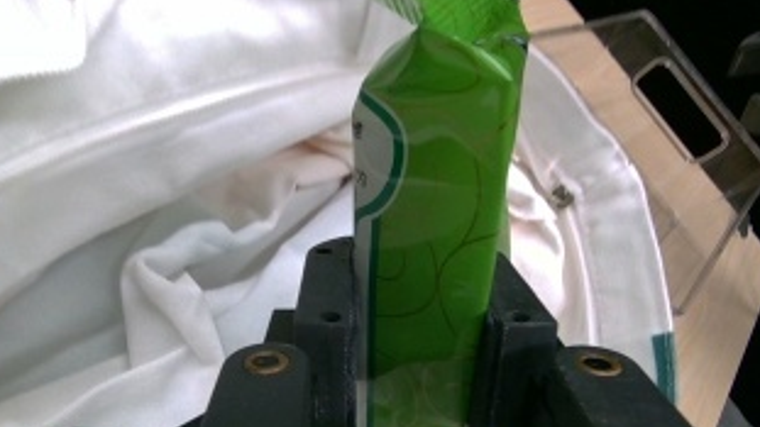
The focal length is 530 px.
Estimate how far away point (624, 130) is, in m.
0.468
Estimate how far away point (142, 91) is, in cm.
15.7
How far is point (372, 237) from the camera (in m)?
0.081
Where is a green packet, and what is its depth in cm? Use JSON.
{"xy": [441, 93], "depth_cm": 7.0}
